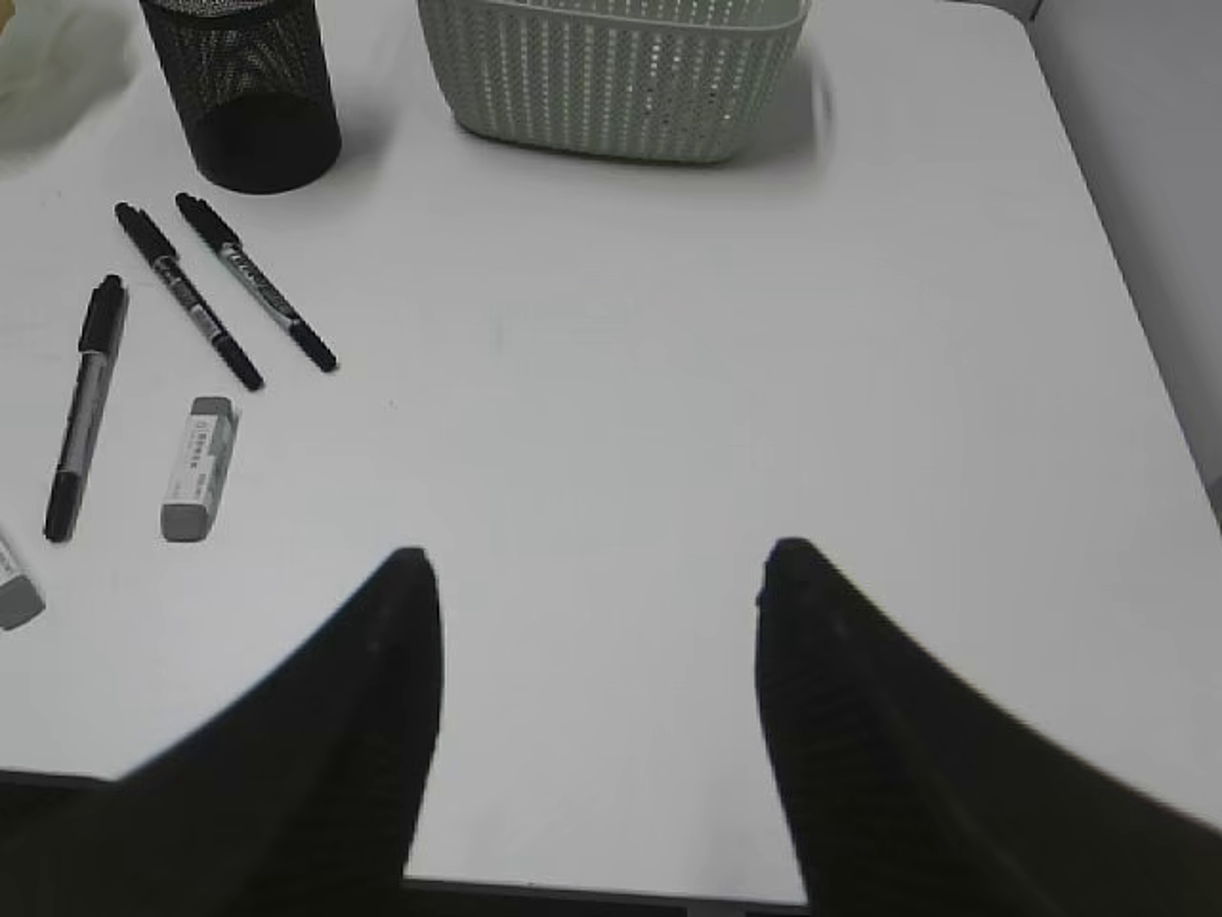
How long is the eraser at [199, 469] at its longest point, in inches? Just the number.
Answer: 2.4
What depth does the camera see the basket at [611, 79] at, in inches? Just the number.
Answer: 18.2
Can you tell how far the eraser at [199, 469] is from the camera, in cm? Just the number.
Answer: 36.6
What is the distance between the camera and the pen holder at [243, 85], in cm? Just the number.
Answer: 43.5
